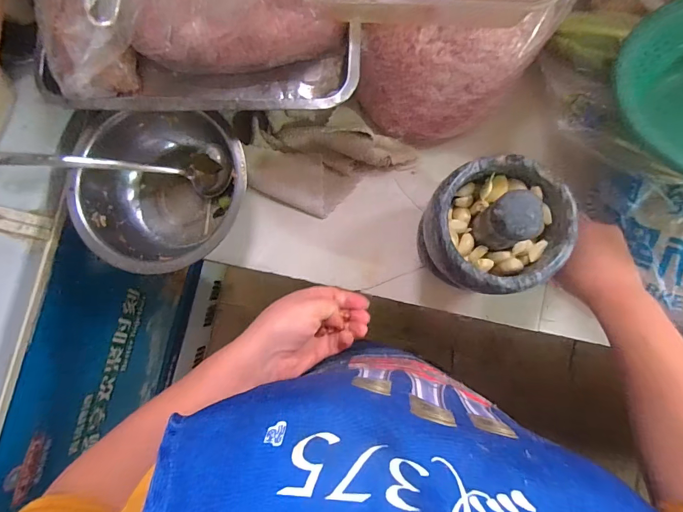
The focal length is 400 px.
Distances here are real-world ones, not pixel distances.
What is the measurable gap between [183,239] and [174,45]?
0.247m

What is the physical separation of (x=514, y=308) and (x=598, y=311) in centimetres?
12.9

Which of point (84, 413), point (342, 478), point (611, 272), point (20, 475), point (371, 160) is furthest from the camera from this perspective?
point (84, 413)

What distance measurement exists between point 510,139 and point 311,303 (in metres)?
0.378

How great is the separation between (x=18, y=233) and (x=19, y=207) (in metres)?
0.037

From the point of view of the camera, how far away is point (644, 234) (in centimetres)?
45.7

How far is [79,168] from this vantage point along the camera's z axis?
0.489m

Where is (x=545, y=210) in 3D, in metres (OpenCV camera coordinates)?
(0.211, -0.047, 0.425)

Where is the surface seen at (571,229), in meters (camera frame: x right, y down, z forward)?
(0.221, -0.026, 0.397)

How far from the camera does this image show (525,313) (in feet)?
1.757

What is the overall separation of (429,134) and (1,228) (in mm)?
563

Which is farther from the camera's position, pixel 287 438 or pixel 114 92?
pixel 114 92

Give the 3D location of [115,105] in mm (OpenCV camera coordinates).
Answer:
(-264, -176, 458)

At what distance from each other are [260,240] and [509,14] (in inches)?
14.97

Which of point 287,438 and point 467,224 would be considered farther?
point 467,224

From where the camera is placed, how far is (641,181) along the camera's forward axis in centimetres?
46.7

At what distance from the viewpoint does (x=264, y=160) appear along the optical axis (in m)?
0.552

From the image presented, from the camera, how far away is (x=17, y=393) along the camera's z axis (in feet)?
1.774

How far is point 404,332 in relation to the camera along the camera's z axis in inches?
57.21

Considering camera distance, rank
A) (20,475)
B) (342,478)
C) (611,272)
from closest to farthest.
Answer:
(342,478) < (611,272) < (20,475)

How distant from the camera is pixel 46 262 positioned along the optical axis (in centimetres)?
53.4

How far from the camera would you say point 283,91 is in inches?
18.66

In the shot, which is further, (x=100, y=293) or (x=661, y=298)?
(x=100, y=293)
